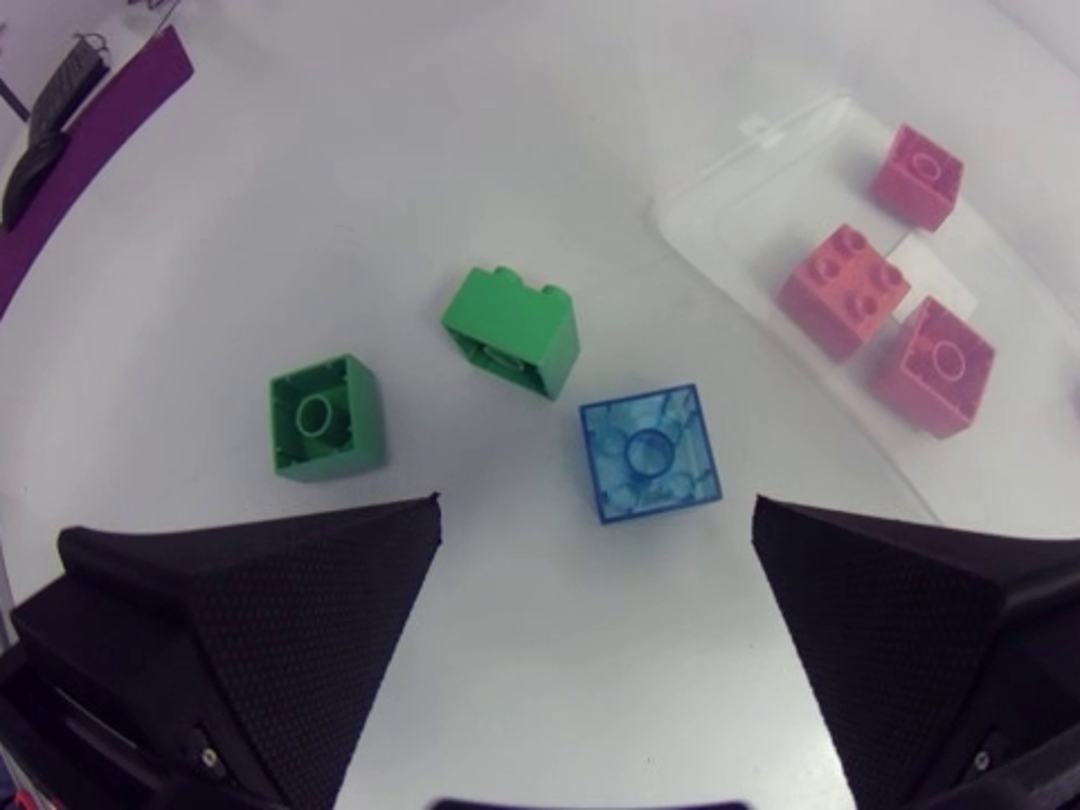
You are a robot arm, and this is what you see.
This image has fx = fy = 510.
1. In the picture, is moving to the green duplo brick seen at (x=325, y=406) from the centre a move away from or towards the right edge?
away from
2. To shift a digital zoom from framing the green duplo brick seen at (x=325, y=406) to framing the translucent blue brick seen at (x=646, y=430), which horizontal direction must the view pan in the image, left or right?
right
